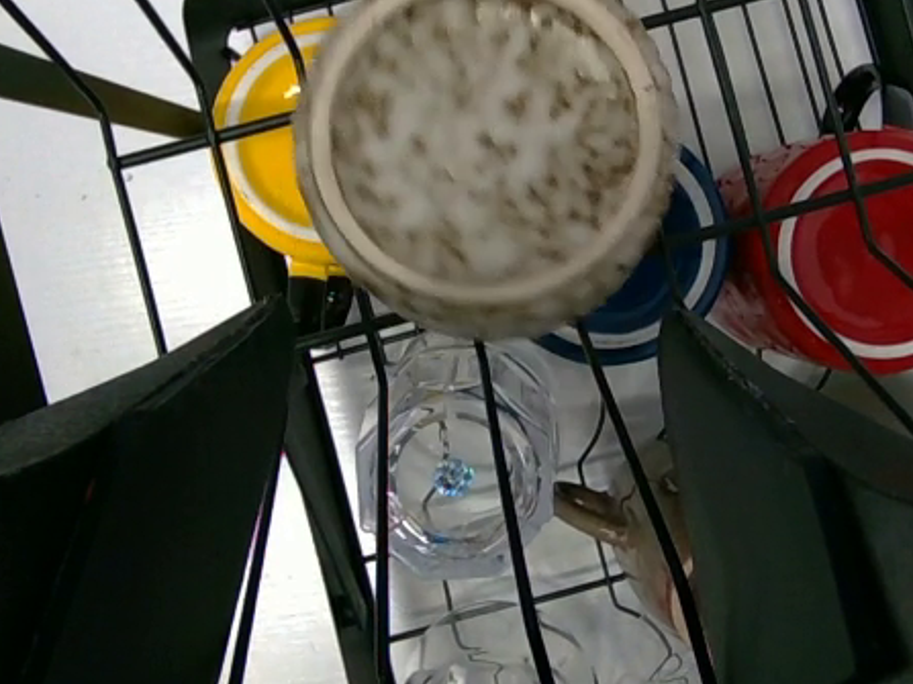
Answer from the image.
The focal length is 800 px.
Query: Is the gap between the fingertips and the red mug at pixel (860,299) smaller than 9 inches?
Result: yes
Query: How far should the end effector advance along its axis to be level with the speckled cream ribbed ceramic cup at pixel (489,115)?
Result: 2.3 centimeters
